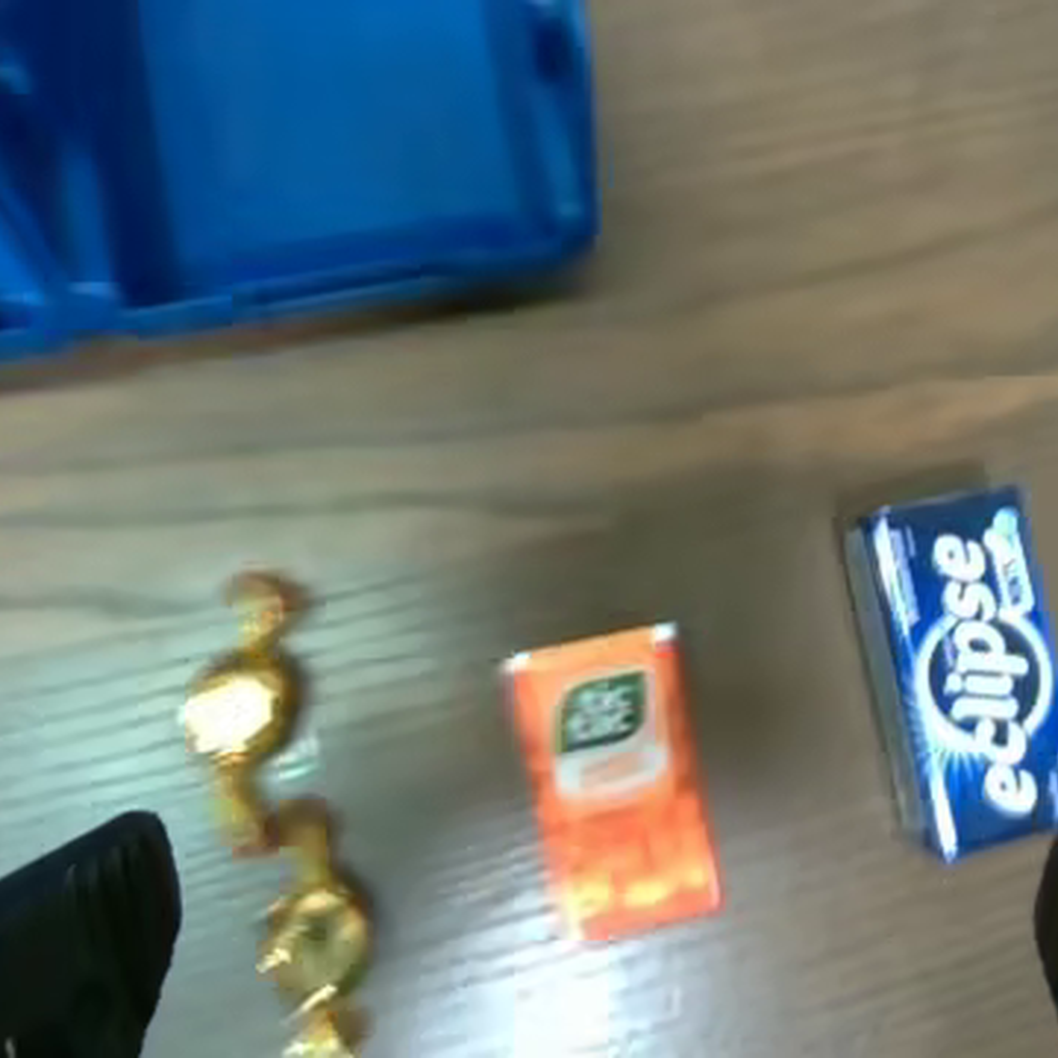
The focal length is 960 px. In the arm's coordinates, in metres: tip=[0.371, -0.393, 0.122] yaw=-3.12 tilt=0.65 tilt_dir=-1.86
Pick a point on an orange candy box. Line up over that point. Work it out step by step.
Orange candy box: at (615, 777)
Spot straight below the gripper: (501, 766)
Error right in the picture ~ 0.023 m
Error up in the picture ~ 0.000 m
Picture right, in the arm's axes = (cos(yaw), sin(yaw)) = (cos(-3.12), sin(-3.12)) = (-1.000, -0.022)
Picture up, in the arm's axes = (-sin(yaw), cos(yaw)) = (0.022, -1.000)
Move = error right * picture right + error up * picture up = 0.023 * (-1.000, -0.022) + 0.000 * (0.022, -1.000) = (-0.023, -0.001) m
Goal = tip + move = (0.371, -0.393) + (-0.023, -0.001) = (0.348, -0.394) m
Distance to move = sqrt((-0.023)**2 + (-0.001)**2) = 0.023 m
Already lined up (within 0.02 m)? 0.023 >= 0.02, so no
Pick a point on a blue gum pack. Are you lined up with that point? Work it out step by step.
Blue gum pack: at (968, 677)
Spot straight below the gripper: (501, 766)
Error right in the picture ~ 0.100 m
Error up in the picture ~ 0.023 m
Picture right, in the arm's axes = (cos(yaw), sin(yaw)) = (cos(-3.12), sin(-3.12)) = (-1.000, -0.022)
Picture up, in the arm's axes = (-sin(yaw), cos(yaw)) = (0.022, -1.000)
Move = error right * picture right + error up * picture up = 0.100 * (-1.000, -0.022) + 0.023 * (0.022, -1.000) = (-0.099, -0.025) m
Goal = tip + move = (0.371, -0.393) + (-0.099, -0.025) = (0.272, -0.418) m
Distance to move = sqrt((-0.099)**2 + (-0.025)**2) = 0.102 m
Lined up (within 0.02 m)? 0.102 >= 0.02, so no
